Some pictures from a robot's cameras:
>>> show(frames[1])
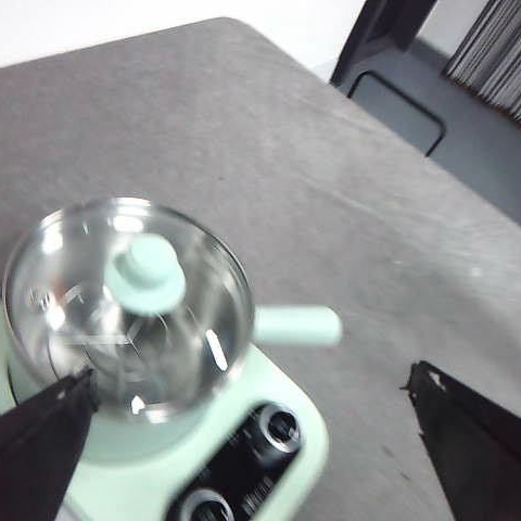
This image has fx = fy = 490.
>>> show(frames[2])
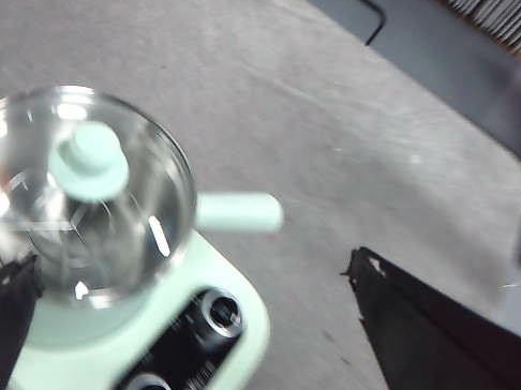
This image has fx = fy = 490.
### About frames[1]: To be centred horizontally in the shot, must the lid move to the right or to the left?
right

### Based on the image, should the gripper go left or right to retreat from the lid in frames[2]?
right

